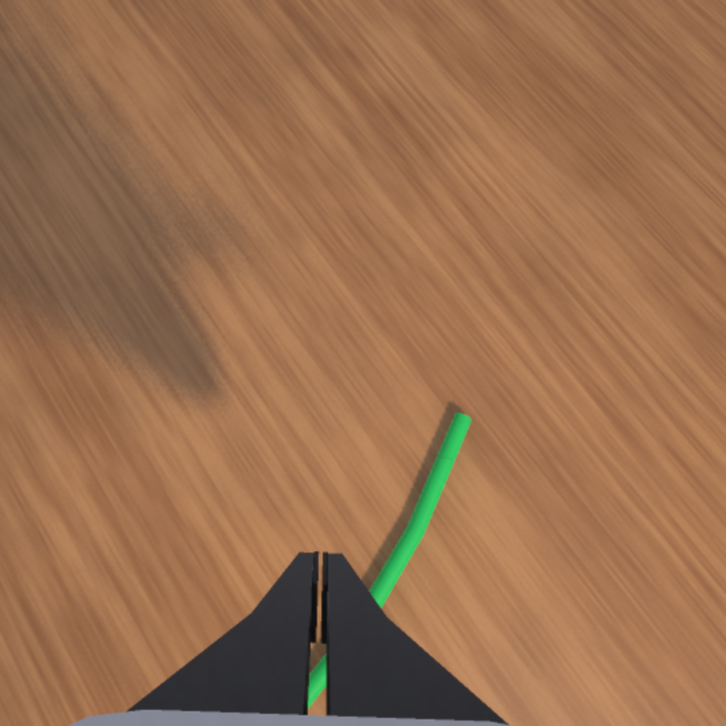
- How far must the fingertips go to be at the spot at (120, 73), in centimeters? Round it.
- Roughly 25 cm.
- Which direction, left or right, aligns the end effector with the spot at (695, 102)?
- The spot at (695, 102)? right.
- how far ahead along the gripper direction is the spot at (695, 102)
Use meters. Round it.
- The spot at (695, 102): 0.14 m.
